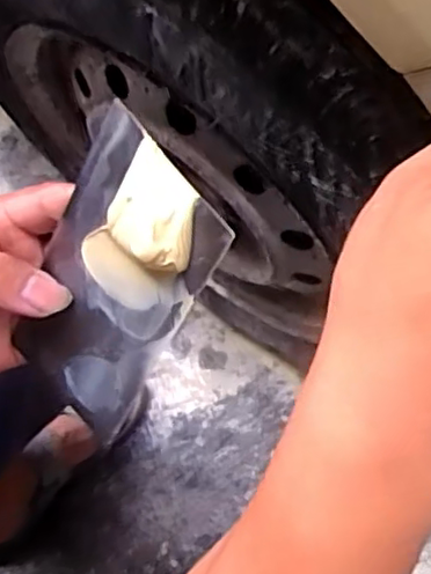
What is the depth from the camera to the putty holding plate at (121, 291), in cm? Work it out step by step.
Edges: (116, 100), (99, 446)
Physical size parallel to the image plane: about 14.8 cm
Size in the image = sqrt((116 - 99)^2 + (446 - 100)^2) = 346 px
Focal length: about 740 px
Depth = focal length * physical size / size in the image = 740 * 14.8 / 346 = 31.7 cm
